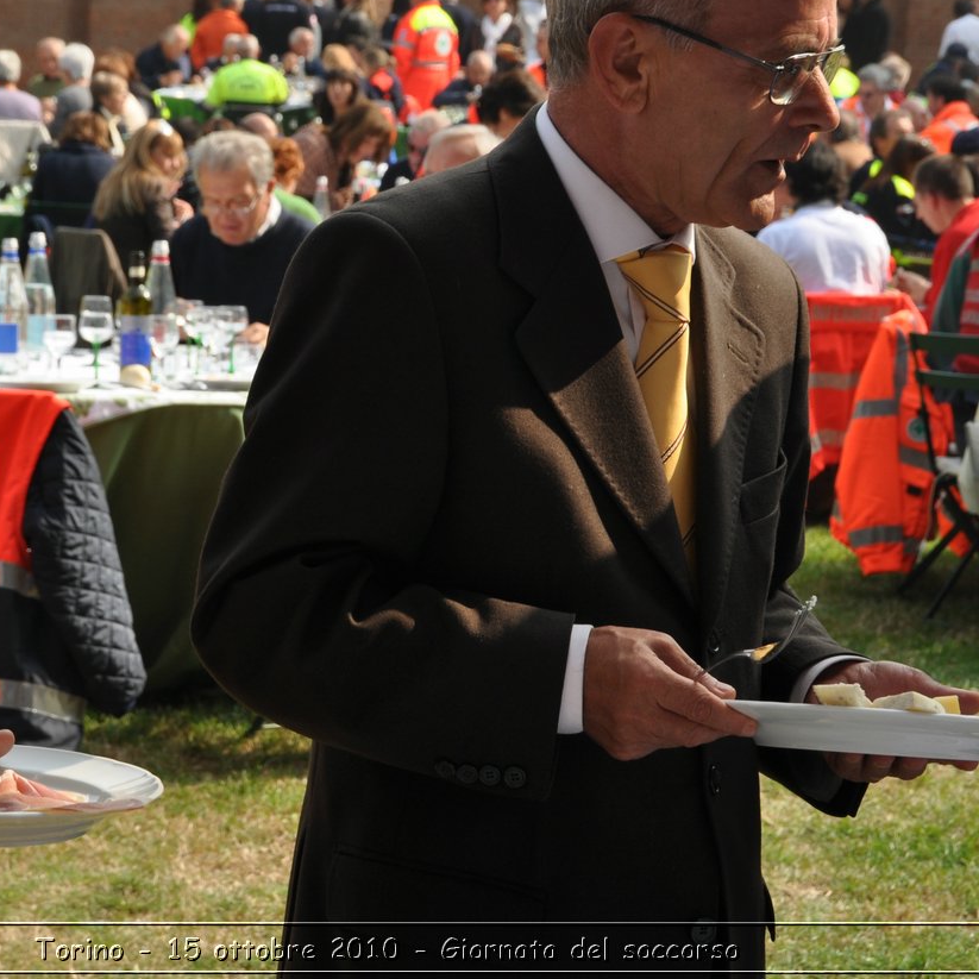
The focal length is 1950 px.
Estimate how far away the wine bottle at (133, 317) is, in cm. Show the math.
Endpoints: (136, 252), (136, 365)
Actual size ≈ 36.9 cm
Size in pixels = 365 - 252 = 113 px
Depth = focal length × actual size / size in pixels = 1950 × 36.9 / 113 = 636.8 cm
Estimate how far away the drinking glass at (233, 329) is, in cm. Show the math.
Endpoints: (218, 306), (235, 373)
Actual size ≈ 24.3 cm
Size in pixels = √((235 - 218)² + (373 - 306)²) = 69 px
Depth = focal length × actual size / size in pixels = 1950 × 24.3 / 69 = 686.7 cm
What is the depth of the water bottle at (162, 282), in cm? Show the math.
Endpoints: (155, 241), (165, 315)
Actual size ≈ 27.0 cm
Size in pixels = √((165 - 155)² + (315 - 241)²) = 75 px
Depth = focal length × actual size / size in pixels = 1950 × 27.0 / 75 = 702.0 cm
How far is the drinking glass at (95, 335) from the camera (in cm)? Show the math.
Endpoints: (95, 295), (95, 386)
Actual size ≈ 30.0 cm
Size in pixels = 386 - 295 = 91 px
Depth = focal length × actual size / size in pixels = 1950 × 30.0 / 91 = 642.9 cm
